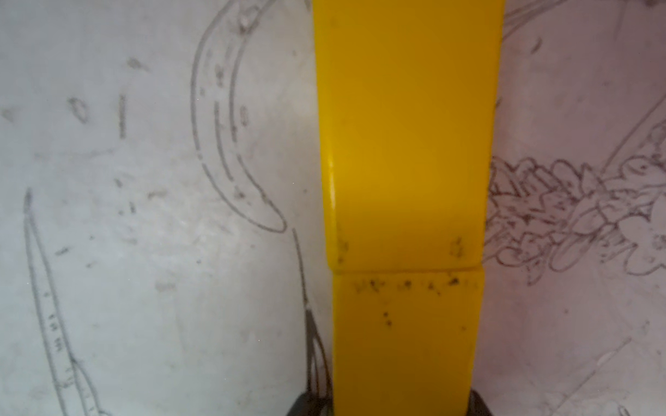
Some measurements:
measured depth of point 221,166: 81 millimetres
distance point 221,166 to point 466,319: 58 millimetres
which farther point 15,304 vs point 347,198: point 15,304
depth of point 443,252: 67 millimetres
